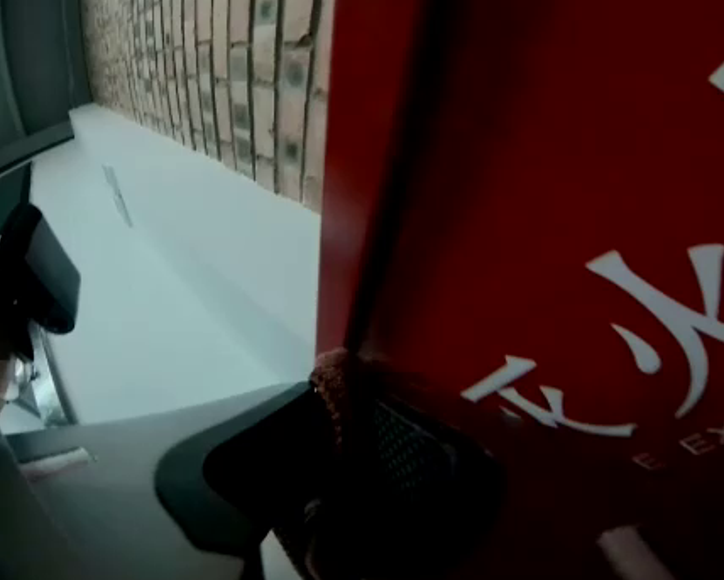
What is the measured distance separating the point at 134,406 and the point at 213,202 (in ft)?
1.24

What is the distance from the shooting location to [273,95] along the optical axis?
291mm

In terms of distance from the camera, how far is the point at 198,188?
0.41 m

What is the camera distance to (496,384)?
0.09 metres

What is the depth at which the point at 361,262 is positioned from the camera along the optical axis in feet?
0.24

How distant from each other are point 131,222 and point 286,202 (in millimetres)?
524

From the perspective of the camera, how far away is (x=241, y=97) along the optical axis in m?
0.32

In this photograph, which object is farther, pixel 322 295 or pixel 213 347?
pixel 213 347

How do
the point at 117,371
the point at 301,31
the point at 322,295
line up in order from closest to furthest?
the point at 322,295 → the point at 301,31 → the point at 117,371

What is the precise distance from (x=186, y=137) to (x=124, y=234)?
32.0 cm

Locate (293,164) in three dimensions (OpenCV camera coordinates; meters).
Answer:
(-0.103, -0.191, 0.352)

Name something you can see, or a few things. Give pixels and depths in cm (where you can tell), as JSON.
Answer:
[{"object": "red fire extinguisher box", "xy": [609, 117]}, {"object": "reddish-brown cloth", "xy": [334, 381], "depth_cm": 10.7}]

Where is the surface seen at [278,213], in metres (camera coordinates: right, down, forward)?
(-0.132, -0.119, 0.376)

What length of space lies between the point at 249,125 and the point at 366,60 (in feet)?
1.42

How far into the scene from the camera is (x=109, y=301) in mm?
403

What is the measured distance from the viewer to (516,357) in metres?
0.07

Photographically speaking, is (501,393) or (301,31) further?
(301,31)

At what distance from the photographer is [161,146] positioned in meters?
0.49
